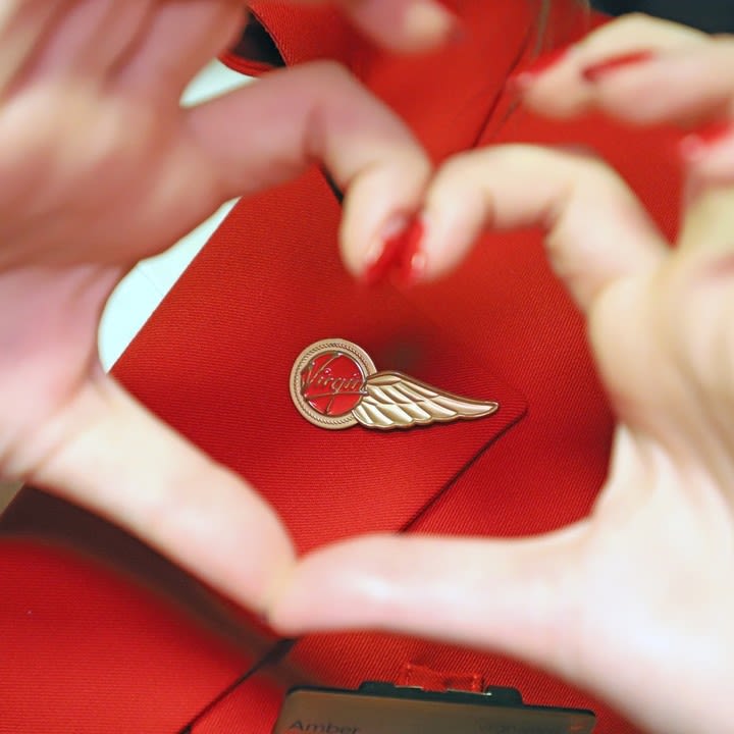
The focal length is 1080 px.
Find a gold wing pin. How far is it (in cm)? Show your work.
Position in the image: (370, 392)
Edges: (291, 376), (492, 413)
Size in pixels = sqrt((492 - 291)**2 + (413 - 376)**2) = 204 px
Actual size ~ 5.3 cm
Depth = focal length * actual size / size in pixels = 1080 * 5.3 / 204 = 28.1 cm
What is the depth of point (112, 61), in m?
0.21
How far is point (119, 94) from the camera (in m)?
0.21
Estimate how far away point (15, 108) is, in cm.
20.0
